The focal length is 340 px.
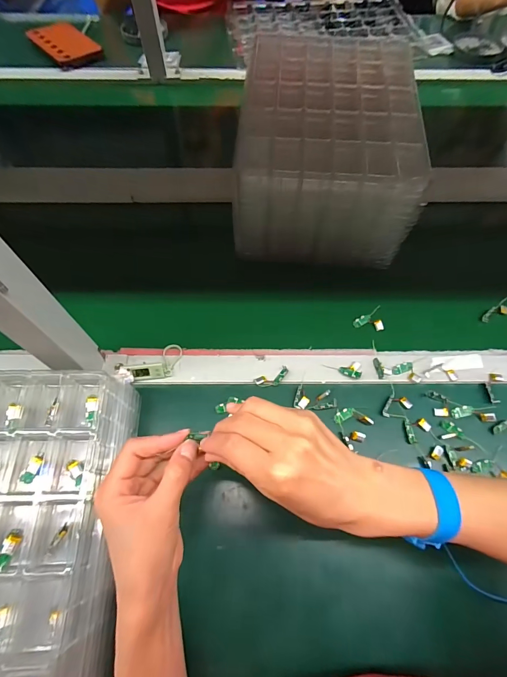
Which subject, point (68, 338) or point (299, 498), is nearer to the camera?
point (299, 498)

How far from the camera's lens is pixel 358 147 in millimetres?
429

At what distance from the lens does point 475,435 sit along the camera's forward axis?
0.41 meters

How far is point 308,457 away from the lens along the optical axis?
0.707ft

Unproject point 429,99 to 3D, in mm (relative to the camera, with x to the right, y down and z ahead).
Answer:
(455, -620, 880)

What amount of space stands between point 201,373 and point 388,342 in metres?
0.58

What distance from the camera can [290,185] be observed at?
417mm

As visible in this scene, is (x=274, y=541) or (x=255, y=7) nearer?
(x=274, y=541)

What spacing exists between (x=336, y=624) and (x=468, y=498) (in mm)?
194

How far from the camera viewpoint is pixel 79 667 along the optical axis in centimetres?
27.1

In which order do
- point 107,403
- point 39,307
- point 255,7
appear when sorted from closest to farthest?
point 39,307, point 107,403, point 255,7

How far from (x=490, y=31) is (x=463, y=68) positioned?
0.34 meters

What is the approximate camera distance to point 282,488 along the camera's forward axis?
0.683 ft

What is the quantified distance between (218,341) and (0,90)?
0.76 meters

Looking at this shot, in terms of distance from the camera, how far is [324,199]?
433 millimetres

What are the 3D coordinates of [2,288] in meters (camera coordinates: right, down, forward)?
(-0.195, -0.039, 0.263)

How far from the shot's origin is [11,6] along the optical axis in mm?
1784

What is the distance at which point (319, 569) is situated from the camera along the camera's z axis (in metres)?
0.36

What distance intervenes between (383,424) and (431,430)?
0.06m

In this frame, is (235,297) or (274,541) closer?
(274,541)

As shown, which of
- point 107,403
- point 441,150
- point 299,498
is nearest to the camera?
point 299,498

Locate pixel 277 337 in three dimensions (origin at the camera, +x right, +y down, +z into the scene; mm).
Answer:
(75, -2, 1073)

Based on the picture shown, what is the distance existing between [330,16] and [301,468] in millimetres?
1128
